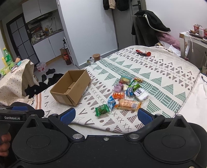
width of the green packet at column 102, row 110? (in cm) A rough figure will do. My estimate is 4 centimeters.
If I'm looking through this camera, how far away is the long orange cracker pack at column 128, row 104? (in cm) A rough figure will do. I'd say 37 centimeters.
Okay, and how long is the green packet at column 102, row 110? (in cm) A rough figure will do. That's around 6 centimeters.
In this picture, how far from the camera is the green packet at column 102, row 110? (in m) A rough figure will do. 0.38 meters.
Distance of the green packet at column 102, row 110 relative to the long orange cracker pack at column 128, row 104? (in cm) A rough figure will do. My estimate is 11 centimeters.
